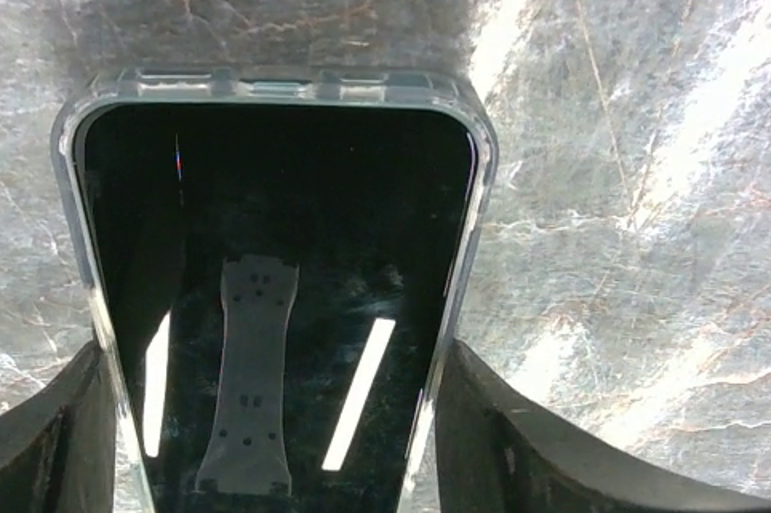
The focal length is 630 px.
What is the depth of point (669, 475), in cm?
7.2
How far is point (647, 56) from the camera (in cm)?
10.3
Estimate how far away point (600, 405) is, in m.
0.165
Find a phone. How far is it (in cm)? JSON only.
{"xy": [275, 222], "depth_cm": 11.5}
